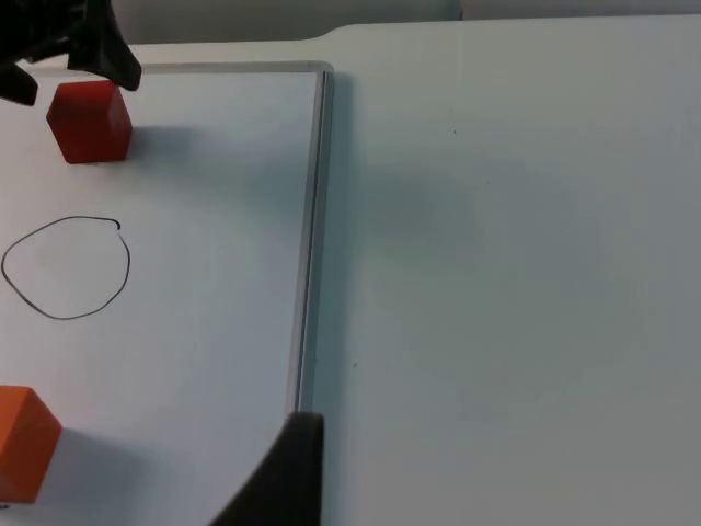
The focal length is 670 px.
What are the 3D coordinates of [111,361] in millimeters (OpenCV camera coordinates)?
(-158, 53, 447)

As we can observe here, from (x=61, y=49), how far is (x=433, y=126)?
0.308 m

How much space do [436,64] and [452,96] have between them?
57 mm

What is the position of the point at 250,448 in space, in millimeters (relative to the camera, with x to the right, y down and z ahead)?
(-60, 100, 402)

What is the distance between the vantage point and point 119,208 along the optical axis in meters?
0.540

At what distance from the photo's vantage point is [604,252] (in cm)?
49.3

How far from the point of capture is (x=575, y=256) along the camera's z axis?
49.2 cm

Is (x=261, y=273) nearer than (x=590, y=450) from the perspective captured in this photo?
No

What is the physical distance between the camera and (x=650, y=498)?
1.228ft

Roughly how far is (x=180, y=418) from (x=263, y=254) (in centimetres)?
14.0

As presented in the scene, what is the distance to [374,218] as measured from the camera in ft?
1.738

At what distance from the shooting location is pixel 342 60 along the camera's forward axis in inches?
26.73

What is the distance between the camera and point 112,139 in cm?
56.1

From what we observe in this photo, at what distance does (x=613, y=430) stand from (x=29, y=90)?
1.630 feet

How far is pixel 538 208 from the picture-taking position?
52.6 cm

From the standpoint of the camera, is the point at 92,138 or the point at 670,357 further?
the point at 92,138

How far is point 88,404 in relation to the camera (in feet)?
1.398

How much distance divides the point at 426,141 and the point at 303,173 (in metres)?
0.115

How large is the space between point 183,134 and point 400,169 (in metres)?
0.198

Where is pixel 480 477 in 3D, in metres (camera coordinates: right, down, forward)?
(0.075, 0.113, 0.387)

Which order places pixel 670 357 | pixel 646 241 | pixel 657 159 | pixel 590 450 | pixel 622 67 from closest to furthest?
pixel 590 450 < pixel 670 357 < pixel 646 241 < pixel 657 159 < pixel 622 67

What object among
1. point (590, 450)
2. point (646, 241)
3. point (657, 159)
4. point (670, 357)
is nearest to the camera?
point (590, 450)

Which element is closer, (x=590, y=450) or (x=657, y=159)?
(x=590, y=450)
